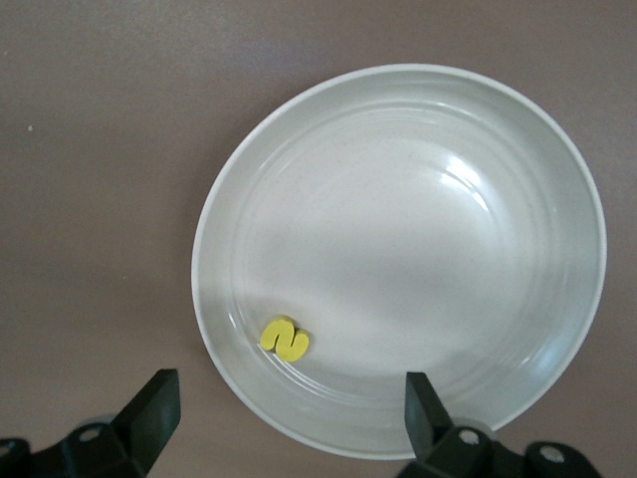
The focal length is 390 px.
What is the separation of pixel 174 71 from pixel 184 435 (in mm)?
204

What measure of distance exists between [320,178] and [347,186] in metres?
0.014

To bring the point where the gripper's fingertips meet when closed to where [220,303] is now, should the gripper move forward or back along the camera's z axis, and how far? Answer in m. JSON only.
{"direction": "forward", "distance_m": 0.031}

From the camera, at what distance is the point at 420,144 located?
18.7 centimetres

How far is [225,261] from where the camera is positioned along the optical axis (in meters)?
0.191

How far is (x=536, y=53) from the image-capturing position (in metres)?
0.185

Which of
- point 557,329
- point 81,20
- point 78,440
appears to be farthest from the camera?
point 557,329

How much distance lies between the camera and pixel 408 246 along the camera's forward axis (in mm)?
201

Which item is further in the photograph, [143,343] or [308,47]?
[143,343]

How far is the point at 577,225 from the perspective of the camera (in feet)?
0.609

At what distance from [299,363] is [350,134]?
0.126 m

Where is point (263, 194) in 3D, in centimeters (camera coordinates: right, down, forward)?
(-2.8, -2.2, 18.7)

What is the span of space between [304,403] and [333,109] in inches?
6.19

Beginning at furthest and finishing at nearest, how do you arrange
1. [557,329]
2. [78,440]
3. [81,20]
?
[557,329], [81,20], [78,440]

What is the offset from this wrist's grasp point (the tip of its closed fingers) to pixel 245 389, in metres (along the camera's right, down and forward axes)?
(-0.029, 0.019, 0.038)

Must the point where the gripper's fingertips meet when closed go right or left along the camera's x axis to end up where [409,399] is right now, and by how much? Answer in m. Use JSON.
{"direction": "right", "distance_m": 0.043}

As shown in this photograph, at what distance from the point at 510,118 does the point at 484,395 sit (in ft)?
0.487

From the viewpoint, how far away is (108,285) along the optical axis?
20.6 centimetres

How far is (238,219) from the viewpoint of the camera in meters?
0.187

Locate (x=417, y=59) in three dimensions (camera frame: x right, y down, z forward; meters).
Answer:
(0.046, -0.087, 0.184)

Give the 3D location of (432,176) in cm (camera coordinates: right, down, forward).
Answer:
(5.6, -3.2, 19.2)

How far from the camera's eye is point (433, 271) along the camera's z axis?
20.5 cm

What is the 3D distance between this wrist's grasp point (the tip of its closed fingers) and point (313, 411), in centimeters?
6.4

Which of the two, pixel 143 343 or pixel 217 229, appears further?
pixel 143 343

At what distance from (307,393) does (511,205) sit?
14.9 centimetres

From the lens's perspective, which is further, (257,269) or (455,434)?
(257,269)

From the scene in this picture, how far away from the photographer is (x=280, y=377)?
0.697ft
